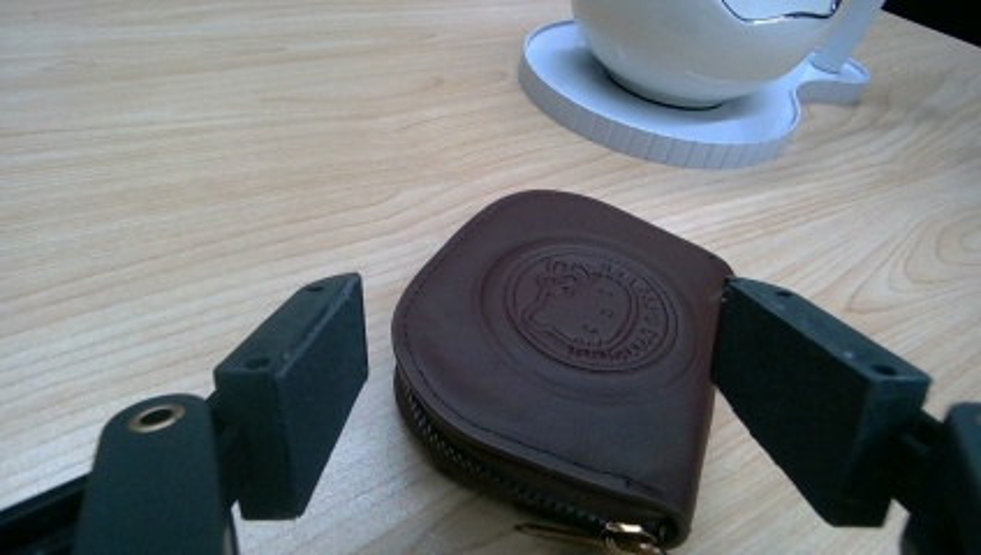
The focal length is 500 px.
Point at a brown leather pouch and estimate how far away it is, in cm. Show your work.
Position in the image: (556, 313)
Edges: (409, 285), (709, 419)
Size in pixels = sqrt((709 - 409)^2 + (419 - 285)^2) = 329 px
True size: about 8.5 cm
Distance from the camera = focal length * true size / size in pixels = 500 * 8.5 / 329 = 12.9 cm
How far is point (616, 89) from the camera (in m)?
0.283
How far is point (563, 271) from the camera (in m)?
0.151
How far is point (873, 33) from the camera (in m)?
0.490
